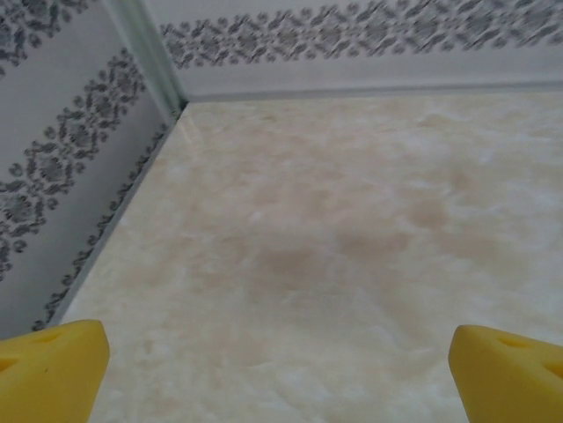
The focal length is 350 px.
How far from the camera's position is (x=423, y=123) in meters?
0.42

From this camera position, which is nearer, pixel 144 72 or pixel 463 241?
pixel 463 241

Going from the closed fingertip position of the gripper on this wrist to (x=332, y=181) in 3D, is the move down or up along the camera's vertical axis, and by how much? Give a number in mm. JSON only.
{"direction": "up", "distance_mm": 72}

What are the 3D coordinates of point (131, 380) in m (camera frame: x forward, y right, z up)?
(0.299, -0.126, -0.144)

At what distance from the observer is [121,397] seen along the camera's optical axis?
11.48 inches

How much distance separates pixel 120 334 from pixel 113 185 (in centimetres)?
24.0

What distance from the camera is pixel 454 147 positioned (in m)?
0.39

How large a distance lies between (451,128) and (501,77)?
12.2cm

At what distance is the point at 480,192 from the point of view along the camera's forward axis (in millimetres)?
347

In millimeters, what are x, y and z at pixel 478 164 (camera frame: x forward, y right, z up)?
(370, 218, 54)

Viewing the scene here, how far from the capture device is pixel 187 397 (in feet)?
0.92

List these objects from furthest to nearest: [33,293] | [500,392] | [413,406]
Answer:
1. [33,293]
2. [413,406]
3. [500,392]

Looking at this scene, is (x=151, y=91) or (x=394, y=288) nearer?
(x=394, y=288)

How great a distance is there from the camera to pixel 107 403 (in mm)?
291

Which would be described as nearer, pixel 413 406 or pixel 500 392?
pixel 500 392

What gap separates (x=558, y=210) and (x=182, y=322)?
36.6cm

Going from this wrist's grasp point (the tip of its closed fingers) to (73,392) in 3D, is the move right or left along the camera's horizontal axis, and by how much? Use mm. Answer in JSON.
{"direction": "left", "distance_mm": 48}

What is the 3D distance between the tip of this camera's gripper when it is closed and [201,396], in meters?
0.23

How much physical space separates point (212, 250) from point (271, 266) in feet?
0.23

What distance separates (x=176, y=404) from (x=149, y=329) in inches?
3.01

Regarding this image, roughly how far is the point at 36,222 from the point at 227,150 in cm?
24.0

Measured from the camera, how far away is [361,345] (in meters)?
0.28

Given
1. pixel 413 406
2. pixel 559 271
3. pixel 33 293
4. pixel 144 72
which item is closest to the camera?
pixel 413 406

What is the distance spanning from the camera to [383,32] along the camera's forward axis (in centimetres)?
44.8

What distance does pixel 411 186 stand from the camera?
1.213 ft

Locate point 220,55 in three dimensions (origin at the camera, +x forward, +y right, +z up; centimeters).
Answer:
(52.9, -8.5, 24.3)

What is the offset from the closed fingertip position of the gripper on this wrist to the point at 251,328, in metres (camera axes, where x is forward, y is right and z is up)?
(0.214, -0.023, -0.067)
